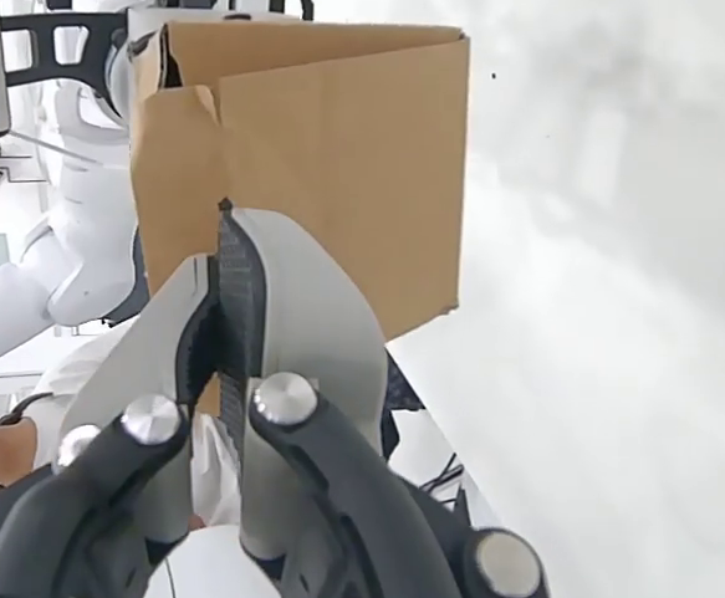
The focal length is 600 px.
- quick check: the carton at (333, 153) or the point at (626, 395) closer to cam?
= carton at (333, 153)
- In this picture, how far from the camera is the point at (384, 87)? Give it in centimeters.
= 15.7
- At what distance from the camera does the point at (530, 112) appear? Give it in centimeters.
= 31.1
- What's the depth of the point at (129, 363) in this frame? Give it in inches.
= 3.7
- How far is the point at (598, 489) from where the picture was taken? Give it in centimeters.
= 30.6
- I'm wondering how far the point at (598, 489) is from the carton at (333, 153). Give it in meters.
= 0.232
